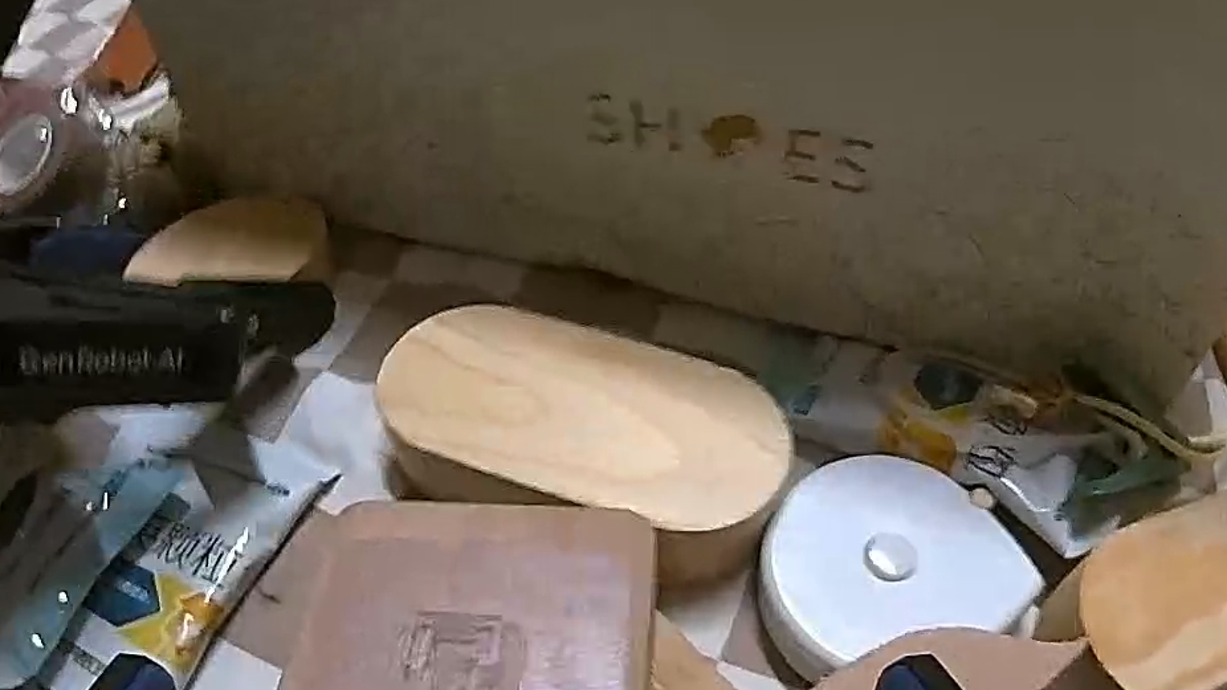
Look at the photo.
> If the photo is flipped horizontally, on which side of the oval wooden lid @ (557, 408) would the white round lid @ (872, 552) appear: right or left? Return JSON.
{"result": "left"}
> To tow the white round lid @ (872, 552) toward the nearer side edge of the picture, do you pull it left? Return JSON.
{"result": "no"}
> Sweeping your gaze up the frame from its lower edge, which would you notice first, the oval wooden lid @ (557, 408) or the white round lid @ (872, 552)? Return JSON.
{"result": "the white round lid"}
